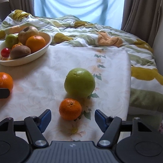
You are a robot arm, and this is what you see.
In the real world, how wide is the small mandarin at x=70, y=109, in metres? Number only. 0.036
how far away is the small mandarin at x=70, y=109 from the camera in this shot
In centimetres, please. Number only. 16.0
